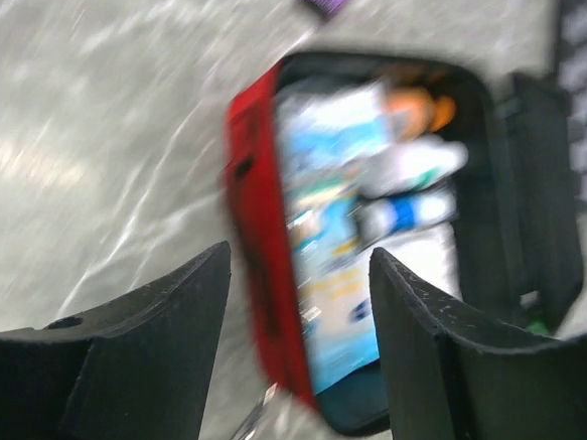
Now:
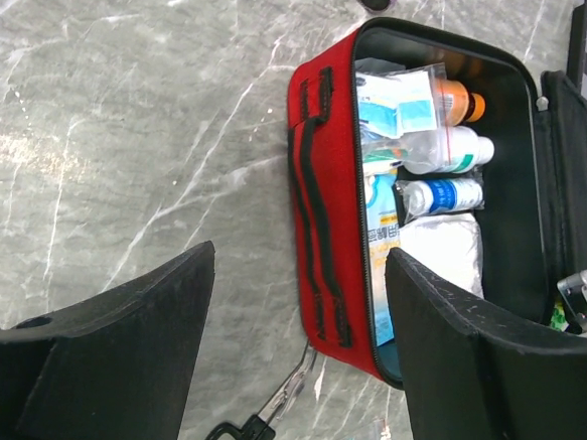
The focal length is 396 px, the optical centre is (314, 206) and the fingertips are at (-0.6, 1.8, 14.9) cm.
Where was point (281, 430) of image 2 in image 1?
out of view
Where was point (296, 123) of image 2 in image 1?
[230, 161]
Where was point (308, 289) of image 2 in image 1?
[262, 324]
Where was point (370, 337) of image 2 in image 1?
[309, 383]
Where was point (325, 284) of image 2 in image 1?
[272, 325]
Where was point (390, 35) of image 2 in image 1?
[323, 61]
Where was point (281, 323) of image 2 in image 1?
[235, 365]
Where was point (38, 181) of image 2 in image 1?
out of view
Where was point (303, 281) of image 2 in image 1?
[258, 316]
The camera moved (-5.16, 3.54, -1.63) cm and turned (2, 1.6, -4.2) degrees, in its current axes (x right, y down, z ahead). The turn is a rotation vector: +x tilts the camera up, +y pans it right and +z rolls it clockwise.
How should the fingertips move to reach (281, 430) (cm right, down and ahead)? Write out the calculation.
Same point in image 1: out of view, so can't triangulate
Depth ~ 30.7 cm
Right of the camera = (x - centre x) * depth / focal length = (281 - 314) * 30.7 / 396 = -2.6 cm
Down from the camera = (y - centre y) * depth / focal length = (430 - 206) * 30.7 / 396 = 17.4 cm
From the fingertips = (right, down, depth) - fingertips = (-2.6, 17.4, 30.7) - (-0.6, 1.8, 14.9) = (-2.0, 15.6, 15.8) cm
Would closing now pinch that exact spot? no
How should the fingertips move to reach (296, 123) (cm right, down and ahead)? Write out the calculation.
Same point in image 1: (230, 161)
Lens distortion: small
Without the rotation = (230, 161) rotated by (-2, -1.6, 4.2) degrees = (222, 168)
Disparity in x = 222 - 296 = -74 px
Pixels from centre = 222 - 314 = -92 px
Depth = (focal length * move right - pixels from centre * move ahead) / disparity = (396 * (-5.16) - (-92) * (-1.63)) / (-74) = (-2043.36 - 149.96) / (-74) = -2193.32 / (-74) = 29.6 cm
Right of the camera = (x - centre x) * depth / focal length = (296 - 314) * 29.6 / 396 = -1.3 cm
Down from the camera = (y - centre y) * depth / focal length = (123 - 206) * 29.6 / 396 = -6.2 cm
From the fingertips = (right, down, depth) - fingertips = (-1.3, -6.2, 29.6) - (-0.6, 1.8, 14.9) = (-0.7, -8.0, 14.7) cm
Would closing now pinch that exact spot? no
